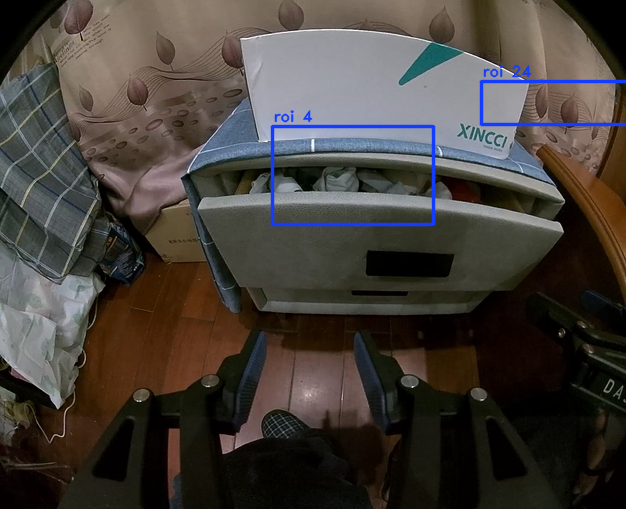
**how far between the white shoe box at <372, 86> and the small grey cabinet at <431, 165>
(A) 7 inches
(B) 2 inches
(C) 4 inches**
(C)

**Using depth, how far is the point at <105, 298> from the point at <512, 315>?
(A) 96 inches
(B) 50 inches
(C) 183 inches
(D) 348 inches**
(B)

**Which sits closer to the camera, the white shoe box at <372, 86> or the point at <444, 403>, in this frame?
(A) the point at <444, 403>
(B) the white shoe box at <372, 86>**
(A)

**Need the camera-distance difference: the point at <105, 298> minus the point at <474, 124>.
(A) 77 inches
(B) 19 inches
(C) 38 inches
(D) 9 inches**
(B)

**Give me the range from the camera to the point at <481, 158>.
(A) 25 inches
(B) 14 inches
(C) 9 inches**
(C)

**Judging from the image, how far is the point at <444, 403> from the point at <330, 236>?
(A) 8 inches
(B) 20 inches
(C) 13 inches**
(A)

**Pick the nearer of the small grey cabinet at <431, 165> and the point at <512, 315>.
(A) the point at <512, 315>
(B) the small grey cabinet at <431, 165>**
(B)

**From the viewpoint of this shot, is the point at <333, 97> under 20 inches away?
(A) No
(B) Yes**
(B)

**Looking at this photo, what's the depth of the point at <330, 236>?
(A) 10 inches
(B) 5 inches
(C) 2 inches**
(A)

